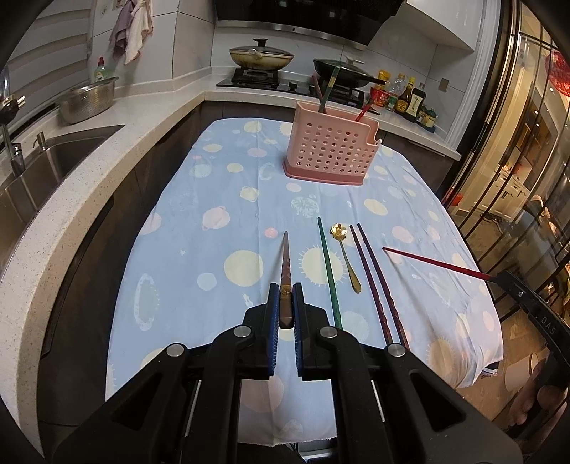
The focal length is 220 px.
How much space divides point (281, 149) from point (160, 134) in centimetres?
30.9

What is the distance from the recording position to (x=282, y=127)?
59.3 centimetres

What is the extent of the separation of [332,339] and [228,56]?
1.49 metres

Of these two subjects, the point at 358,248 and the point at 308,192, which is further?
the point at 308,192

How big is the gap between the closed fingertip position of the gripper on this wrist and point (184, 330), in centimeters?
15.1

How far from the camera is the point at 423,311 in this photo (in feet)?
0.89

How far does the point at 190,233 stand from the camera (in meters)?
0.30

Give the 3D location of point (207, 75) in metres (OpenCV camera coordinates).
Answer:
(-0.460, -0.921, 0.992)

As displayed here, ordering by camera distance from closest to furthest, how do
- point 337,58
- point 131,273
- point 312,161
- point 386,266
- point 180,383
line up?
1. point 180,383
2. point 131,273
3. point 386,266
4. point 312,161
5. point 337,58

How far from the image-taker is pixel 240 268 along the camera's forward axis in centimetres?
27.4

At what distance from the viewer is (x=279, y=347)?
0.702 ft

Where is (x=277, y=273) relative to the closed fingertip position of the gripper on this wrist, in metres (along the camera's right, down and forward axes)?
(-0.010, 0.019, 0.150)

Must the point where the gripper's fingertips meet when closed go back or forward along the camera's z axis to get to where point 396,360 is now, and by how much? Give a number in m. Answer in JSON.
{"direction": "back", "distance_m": 0.077}

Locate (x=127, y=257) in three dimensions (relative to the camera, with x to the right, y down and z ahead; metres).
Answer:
(-0.344, 0.055, 0.385)

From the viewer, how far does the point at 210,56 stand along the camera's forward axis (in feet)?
3.16

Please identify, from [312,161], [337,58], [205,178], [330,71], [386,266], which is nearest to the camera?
[386,266]

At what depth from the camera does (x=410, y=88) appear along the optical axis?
0.97 meters

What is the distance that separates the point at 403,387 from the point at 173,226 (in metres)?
0.33

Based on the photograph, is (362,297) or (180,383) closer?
(180,383)

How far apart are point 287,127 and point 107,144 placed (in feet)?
1.61

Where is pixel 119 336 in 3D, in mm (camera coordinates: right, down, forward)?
(-190, 119, 175)

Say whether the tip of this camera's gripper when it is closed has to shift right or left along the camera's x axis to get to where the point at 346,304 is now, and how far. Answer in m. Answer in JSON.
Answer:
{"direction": "right", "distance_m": 0.079}

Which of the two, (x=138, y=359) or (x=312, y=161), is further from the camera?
(x=312, y=161)

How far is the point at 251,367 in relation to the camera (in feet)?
0.20

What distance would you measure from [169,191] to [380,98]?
1.29 meters

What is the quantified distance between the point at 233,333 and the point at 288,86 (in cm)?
110.7

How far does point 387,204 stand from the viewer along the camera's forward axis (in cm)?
44.5
